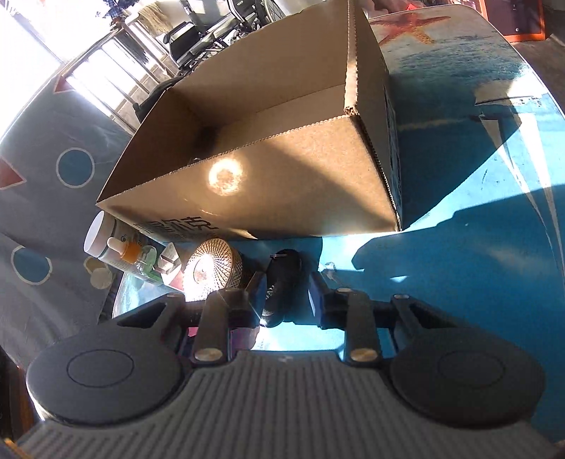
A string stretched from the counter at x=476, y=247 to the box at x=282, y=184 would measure 14.0 cm.
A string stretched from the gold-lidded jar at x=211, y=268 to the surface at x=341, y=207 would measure 11.2 cm.
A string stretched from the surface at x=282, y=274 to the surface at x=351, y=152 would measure 10.7 cm.
